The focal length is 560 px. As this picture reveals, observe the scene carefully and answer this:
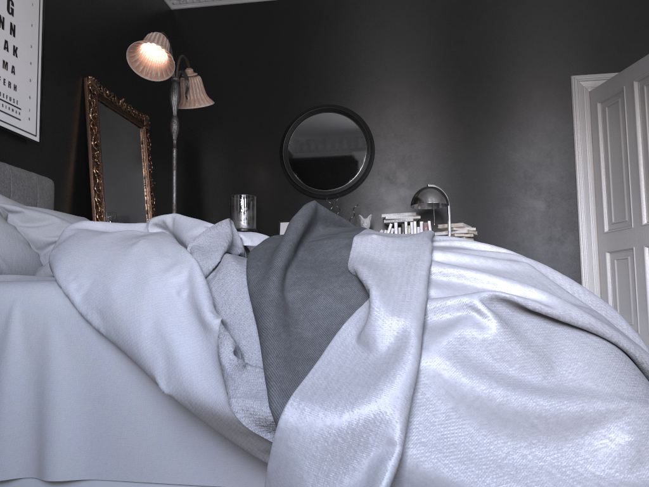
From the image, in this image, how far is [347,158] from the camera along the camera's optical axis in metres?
5.38

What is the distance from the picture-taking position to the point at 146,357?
4.42ft

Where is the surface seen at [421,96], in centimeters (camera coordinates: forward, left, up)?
(536, -93, 151)

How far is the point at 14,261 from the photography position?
217 centimetres

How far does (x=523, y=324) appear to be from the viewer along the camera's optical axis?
4.04 ft

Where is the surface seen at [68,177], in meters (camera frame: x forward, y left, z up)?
(3.93, 1.79, 0.54)

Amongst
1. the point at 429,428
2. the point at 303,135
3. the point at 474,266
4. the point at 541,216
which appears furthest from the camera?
the point at 303,135

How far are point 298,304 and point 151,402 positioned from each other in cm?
52

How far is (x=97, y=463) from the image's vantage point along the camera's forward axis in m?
1.50

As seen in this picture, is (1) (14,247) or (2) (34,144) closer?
(1) (14,247)

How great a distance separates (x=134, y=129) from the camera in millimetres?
4841

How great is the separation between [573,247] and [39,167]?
4345 millimetres

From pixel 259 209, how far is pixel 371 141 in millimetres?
1262

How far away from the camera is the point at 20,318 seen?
1567mm

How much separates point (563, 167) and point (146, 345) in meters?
4.69

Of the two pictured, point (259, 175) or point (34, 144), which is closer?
point (34, 144)

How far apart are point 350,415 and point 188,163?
493cm

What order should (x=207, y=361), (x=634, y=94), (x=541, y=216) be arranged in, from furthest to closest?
(x=541, y=216), (x=634, y=94), (x=207, y=361)

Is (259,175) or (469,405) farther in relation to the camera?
(259,175)

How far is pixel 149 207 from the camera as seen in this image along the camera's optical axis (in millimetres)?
4919

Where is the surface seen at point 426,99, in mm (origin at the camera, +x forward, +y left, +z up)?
(5347, -974, 1479)

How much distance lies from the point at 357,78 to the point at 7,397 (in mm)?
4606

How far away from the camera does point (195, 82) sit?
443cm
